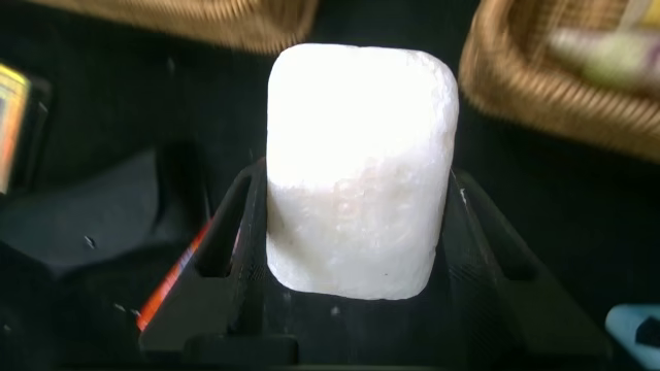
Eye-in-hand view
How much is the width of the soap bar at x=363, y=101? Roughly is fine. It's about 6 cm across.
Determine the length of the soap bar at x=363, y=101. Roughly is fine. Around 9 cm, longest side.
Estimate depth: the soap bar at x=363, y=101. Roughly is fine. Roughly 11 cm.
